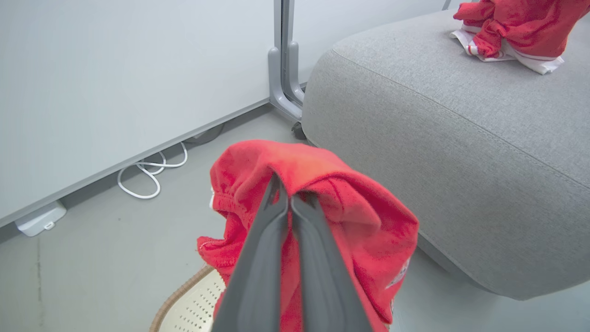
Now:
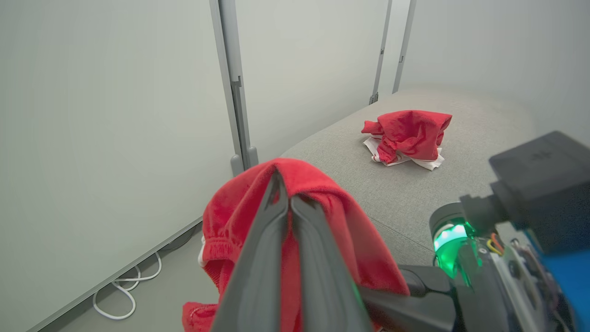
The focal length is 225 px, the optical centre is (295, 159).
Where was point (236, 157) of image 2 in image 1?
[274, 50]
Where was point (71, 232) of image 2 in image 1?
[91, 95]
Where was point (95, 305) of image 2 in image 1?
[119, 183]
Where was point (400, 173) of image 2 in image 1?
[501, 70]
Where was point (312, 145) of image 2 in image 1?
[379, 32]
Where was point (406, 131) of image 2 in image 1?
[527, 12]
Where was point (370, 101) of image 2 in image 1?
hidden
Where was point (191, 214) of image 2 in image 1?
[221, 108]
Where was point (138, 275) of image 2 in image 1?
[163, 161]
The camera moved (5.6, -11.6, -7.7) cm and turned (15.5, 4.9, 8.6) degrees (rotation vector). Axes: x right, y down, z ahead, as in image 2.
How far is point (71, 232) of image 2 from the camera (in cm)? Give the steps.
In image 1: (91, 95)
Lens distortion: too large to triangulate
Estimated depth ≈ 49.3 cm
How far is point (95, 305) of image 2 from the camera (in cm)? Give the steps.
In image 1: (119, 183)
Lens distortion: too large to triangulate
Estimated depth ≈ 59.4 cm
